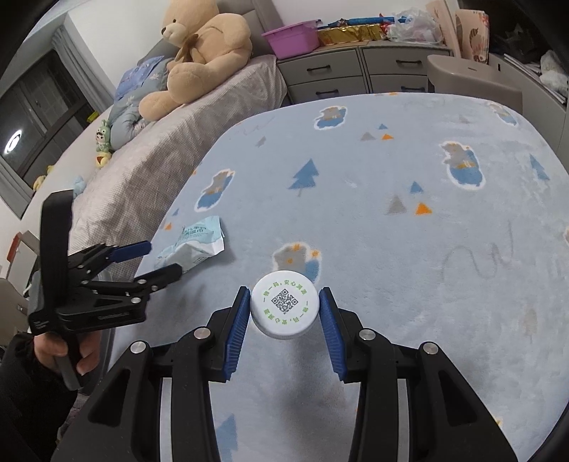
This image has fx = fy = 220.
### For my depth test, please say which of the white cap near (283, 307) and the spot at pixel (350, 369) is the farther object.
white cap near (283, 307)

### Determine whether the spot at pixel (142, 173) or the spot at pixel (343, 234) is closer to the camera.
spot at pixel (343, 234)

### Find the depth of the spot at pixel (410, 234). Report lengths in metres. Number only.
0.170

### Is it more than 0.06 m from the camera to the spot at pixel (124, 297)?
Yes

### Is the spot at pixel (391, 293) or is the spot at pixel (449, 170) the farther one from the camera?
spot at pixel (449, 170)

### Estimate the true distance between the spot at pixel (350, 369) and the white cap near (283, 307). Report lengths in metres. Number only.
0.056

